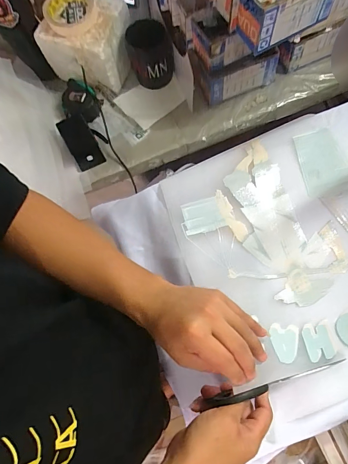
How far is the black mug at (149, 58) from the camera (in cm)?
63.3
